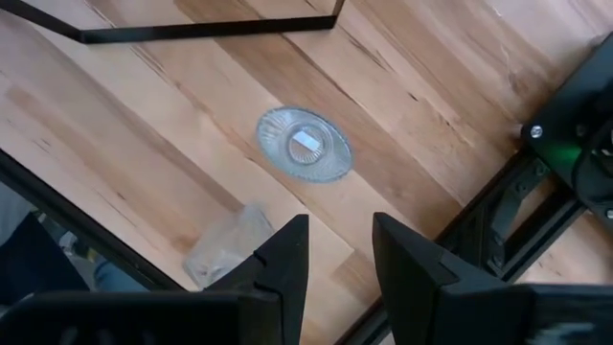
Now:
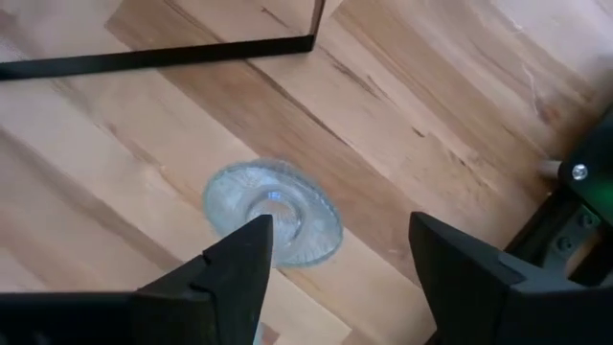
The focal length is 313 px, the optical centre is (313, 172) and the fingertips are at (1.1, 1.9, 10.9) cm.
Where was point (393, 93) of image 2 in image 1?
[396, 65]
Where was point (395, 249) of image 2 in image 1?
[390, 188]
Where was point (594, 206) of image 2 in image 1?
[546, 159]
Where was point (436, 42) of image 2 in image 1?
[432, 25]
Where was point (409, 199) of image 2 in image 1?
[404, 150]
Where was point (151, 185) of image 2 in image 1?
[206, 129]
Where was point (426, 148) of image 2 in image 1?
[419, 110]
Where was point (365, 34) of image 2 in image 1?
[376, 17]
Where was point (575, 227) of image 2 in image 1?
[529, 174]
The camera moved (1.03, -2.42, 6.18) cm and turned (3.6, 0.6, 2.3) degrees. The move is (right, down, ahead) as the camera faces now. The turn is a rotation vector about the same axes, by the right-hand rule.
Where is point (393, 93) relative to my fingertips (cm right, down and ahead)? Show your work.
In image 1: (396, 65)
Lens distortion: small
Without the rotation = (396, 65) rotated by (-3.6, -0.6, -2.3) degrees = (387, 84)
Disparity in y = 84 − 93 = -9 px, too small to triangulate
Estimated depth ≈ 21.0 cm
Right of the camera = (x − centre x) × depth ÷ focal length = (393 − 313) × 21.0 ÷ 313 = 5.4 cm
Down from the camera = (y − centre y) × depth ÷ focal length = (93 − 172) × 21.0 ÷ 313 = -5.3 cm
From the fingertips = (right, down, depth) − fingertips = (5.4, -5.3, 21.0) − (1.1, 1.9, 10.9) = (4.3, -7.2, 10.1) cm
Between the fingers? no
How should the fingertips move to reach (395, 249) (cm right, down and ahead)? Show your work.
In image 1: (390, 188)
Lens distortion: small
Without the rotation = (390, 188) rotated by (-3.6, -0.6, -2.3) degrees = (388, 205)
Disparity in y = 205 − 249 = -44 px
Pixels from centre = 205 − 172 = 33 px
Depth = (focal length × move down − pixels from centre × move ahead) ÷ disparity = (313 × (-2.42) − 33 × 6.18) ÷ (-44) = (-757.46 − 203.94) ÷ (-44) = -961.4 ÷ (-44) = 21.8 cm
Right of the camera = (x − centre x) × depth ÷ focal length = (395 − 313) × 21.8 ÷ 313 = 5.7 cm
Down from the camera = (y − centre y) × depth ÷ focal length = (249 − 172) × 21.8 ÷ 313 = 5.4 cm
From the fingertips = (right, down, depth) − fingertips = (5.7, 5.4, 21.8) − (1.1, 1.9, 10.9) = (4.6, 3.5, 10.9) cm
Between the fingers? no
